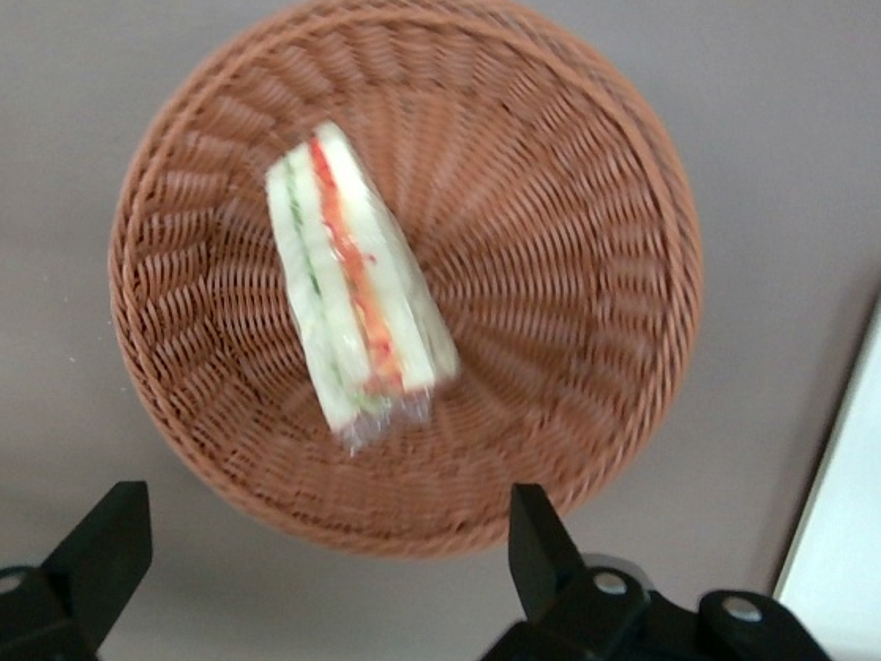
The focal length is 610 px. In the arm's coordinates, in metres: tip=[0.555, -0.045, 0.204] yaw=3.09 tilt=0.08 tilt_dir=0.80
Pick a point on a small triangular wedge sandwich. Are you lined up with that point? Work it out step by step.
Small triangular wedge sandwich: pixel (348, 294)
Spot straight below the gripper: (358, 387)
Gap right in the image ~ -0.007 m
Gap up in the image ~ 0.031 m
Image right, in the arm's axes = (cos(yaw), sin(yaw)) = (cos(3.09), sin(3.09)) = (-0.999, 0.052)
Image up, in the arm's axes = (-sin(yaw), cos(yaw)) = (-0.052, -0.999)
Move = gap right * image right + gap up * image up = -0.007 * (-0.999, 0.052) + 0.031 * (-0.052, -0.999) = (0.005, -0.031) m
New position = tip + move = (0.555, -0.045) + (0.005, -0.031) = (0.560, -0.076) m
Distance to move = sqrt(0.005**2 + (-0.031)**2) = 0.031 m
Lined up (within 0.02 m)? 0.031 >= 0.02, so no
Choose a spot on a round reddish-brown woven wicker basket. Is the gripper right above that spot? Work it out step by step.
Round reddish-brown woven wicker basket: pixel (567, 273)
Spot straight below the gripper: (358, 387)
Gap right in the image ~ 0.106 m
Gap up in the image ~ 0.023 m
Image right, in the arm's axes = (cos(yaw), sin(yaw)) = (cos(3.09), sin(3.09)) = (-0.999, 0.052)
Image up, in the arm's axes = (-sin(yaw), cos(yaw)) = (-0.052, -0.999)
Move = gap right * image right + gap up * image up = 0.106 * (-0.999, 0.052) + 0.023 * (-0.052, -0.999) = (-0.107, -0.017) m
New position = tip + move = (0.555, -0.045) + (-0.107, -0.017) = (0.448, -0.062) m
Distance to move = sqrt((-0.107)**2 + (-0.017)**2) = 0.108 m
Lined up (within 0.02 m)? 0.108 >= 0.02, so no
